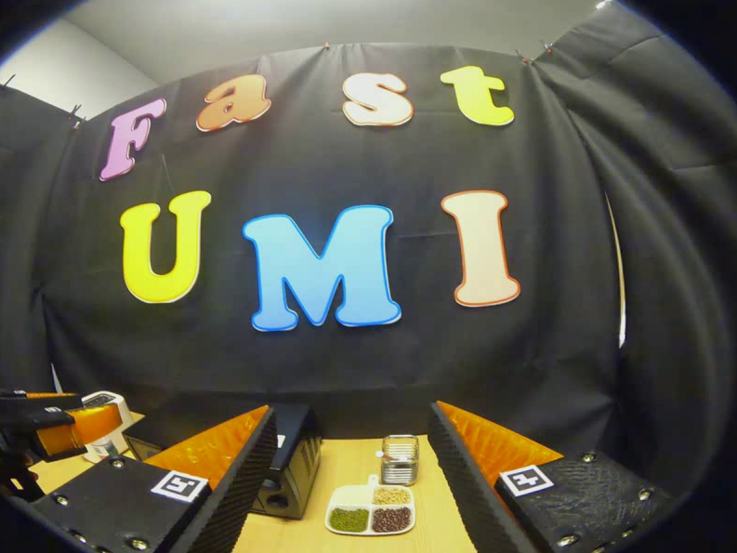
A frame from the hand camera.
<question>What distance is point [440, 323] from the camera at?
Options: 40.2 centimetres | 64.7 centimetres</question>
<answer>64.7 centimetres</answer>
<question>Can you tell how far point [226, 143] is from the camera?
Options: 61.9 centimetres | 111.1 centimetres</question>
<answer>61.9 centimetres</answer>
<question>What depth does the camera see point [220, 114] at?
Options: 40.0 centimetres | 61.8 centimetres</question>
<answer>61.8 centimetres</answer>
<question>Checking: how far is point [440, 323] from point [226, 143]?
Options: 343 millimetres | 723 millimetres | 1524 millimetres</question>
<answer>723 millimetres</answer>
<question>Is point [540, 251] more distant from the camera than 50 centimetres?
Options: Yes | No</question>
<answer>Yes</answer>
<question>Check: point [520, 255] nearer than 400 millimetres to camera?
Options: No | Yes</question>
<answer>No</answer>
